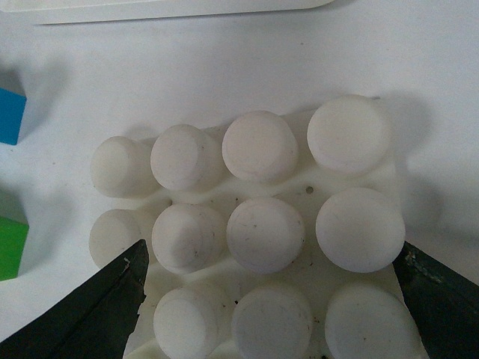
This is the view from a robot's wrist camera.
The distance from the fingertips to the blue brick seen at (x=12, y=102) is 7.2 in.
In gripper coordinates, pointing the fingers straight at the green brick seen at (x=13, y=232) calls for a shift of 5.4 in left and 1.5 in down.
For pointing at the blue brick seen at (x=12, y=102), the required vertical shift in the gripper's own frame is up.
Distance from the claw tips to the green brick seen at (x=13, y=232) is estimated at 6.0 in.
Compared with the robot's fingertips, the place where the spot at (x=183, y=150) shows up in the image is higher.
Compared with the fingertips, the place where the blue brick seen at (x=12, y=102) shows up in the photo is higher.
